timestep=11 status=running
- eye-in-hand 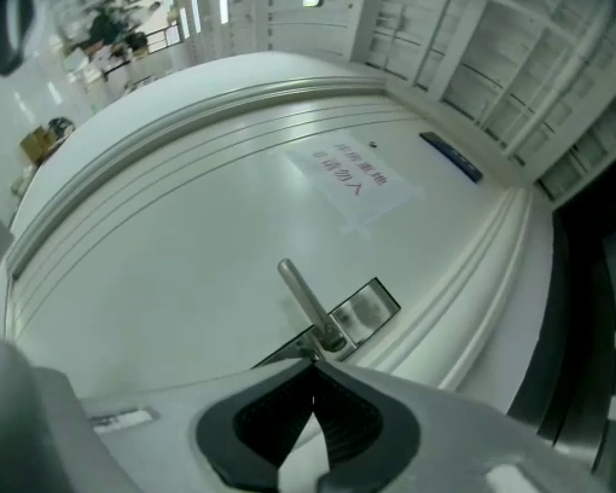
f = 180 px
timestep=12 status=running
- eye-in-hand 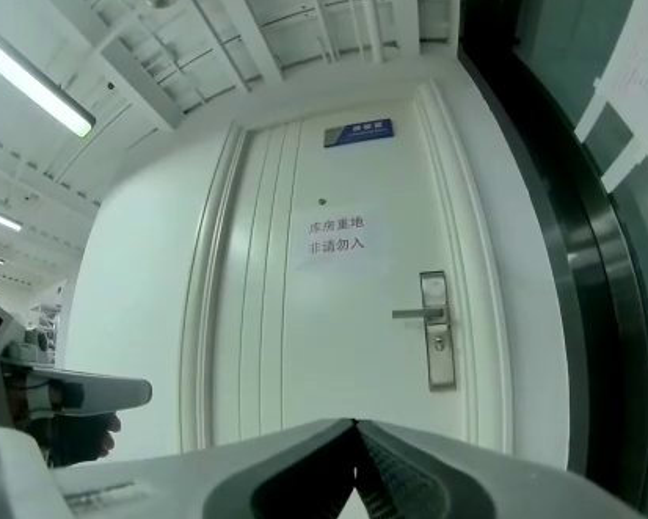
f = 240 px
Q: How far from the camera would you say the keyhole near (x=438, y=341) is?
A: 21.3 inches.
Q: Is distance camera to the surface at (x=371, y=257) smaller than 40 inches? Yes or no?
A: Yes.
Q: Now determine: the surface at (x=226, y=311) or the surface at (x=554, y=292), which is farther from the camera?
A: The surface at (x=226, y=311).
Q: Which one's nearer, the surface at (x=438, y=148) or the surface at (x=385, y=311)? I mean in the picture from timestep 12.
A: The surface at (x=385, y=311).
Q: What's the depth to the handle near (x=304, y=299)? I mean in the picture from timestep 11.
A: 8.1 inches.
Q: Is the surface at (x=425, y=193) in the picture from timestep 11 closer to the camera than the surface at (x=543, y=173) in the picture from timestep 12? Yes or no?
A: Yes.
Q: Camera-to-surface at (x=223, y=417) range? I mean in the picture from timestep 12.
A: 26.4 inches.
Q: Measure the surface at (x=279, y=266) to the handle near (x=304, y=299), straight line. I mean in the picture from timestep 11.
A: 2.0 inches.
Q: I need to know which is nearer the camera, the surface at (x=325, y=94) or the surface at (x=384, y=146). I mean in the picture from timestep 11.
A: The surface at (x=384, y=146).
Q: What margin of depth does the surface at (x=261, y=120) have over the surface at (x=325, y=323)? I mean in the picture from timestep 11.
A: 14.0 inches.
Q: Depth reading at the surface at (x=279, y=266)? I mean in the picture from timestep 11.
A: 8.8 inches.
